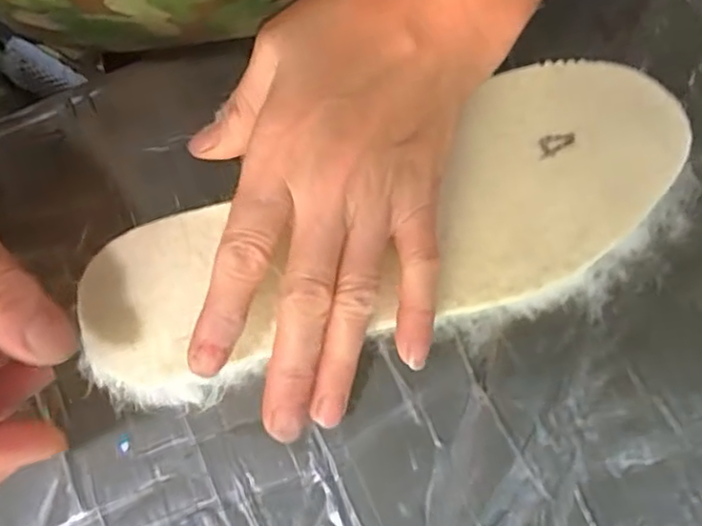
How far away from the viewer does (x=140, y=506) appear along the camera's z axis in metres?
0.249

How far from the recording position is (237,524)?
0.809ft

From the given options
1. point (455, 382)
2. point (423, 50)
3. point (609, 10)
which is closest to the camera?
point (423, 50)

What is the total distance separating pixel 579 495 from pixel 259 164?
17.4 centimetres

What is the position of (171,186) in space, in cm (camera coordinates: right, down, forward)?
(-8.0, -3.4, 28.6)

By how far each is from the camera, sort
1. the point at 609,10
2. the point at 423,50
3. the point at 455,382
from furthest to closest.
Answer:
1. the point at 609,10
2. the point at 455,382
3. the point at 423,50

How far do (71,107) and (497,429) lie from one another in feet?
0.776

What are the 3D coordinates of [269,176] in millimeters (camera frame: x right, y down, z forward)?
(-28, -29, 218)

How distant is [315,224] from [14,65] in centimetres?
24.1

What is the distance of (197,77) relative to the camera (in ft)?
0.981

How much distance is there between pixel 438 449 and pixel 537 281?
77mm

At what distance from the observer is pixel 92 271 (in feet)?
0.822

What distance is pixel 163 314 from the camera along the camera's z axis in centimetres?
24.7

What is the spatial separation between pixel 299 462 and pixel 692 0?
11.23 inches

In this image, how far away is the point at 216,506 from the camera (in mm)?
249

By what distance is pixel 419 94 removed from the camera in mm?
222

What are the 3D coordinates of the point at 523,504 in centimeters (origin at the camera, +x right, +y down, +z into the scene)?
(6.6, 9.2, 24.5)

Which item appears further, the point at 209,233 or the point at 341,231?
the point at 209,233

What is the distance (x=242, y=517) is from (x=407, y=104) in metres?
0.166

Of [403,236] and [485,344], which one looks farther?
[485,344]

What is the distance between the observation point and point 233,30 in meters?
0.280

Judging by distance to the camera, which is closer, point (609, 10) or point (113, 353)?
point (113, 353)

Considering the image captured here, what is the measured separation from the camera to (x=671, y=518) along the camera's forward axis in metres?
0.246
